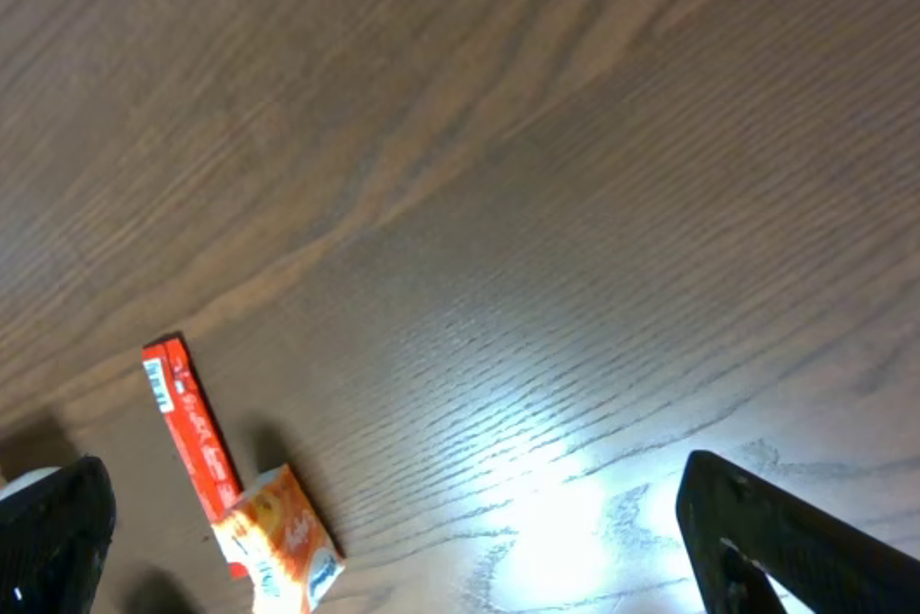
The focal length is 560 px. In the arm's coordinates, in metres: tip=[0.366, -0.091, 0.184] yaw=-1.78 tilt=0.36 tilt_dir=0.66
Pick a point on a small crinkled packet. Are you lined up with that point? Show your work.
Small crinkled packet: at (274, 537)
Spot straight below the gripper: (497, 297)
Offset right in the picture ≈ -0.108 m
Offset up in the picture ≈ -0.128 m
Picture right, in the arm's axes = (cos(yaw), sin(yaw)) = (cos(-1.78), sin(-1.78)) = (-0.208, -0.978)
Picture up, in the arm's axes = (-sin(yaw), cos(yaw)) = (0.978, -0.208)
Move = offset right · picture right + offset up · picture up = -0.108 · (-0.208, -0.978) + (-0.128) · (0.978, -0.208) = (-0.103, 0.132) m
Target = tip + move = (0.366, -0.091) + (-0.103, 0.132) = (0.263, 0.041) m
Length of the move = √((-0.103)² + 0.132²) = 0.167 m
Lined up (within 0.02 m)? 0.167 ≥ 0.02, so no
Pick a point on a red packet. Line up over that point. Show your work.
Red packet: at (180, 398)
Spot straight below the gripper: (497, 297)
Offset right in the picture ≈ -0.184 m
Offset up in the picture ≈ -0.072 m
Picture right, in the arm's axes = (cos(yaw), sin(yaw)) = (cos(-1.78), sin(-1.78)) = (-0.208, -0.978)
Picture up, in the arm's axes = (-sin(yaw), cos(yaw)) = (0.978, -0.208)
Move = offset right · picture right + offset up · picture up = -0.184 · (-0.208, -0.978) + (-0.072) · (0.978, -0.208) = (-0.032, 0.195) m
Target = tip + move = (0.366, -0.091) + (-0.032, 0.195) = (0.334, 0.104) m
Length of the move = √((-0.032)² + 0.195²) = 0.198 m
Lined up to begin with (within 0.02 m)? 0.198 ≥ 0.02, so no
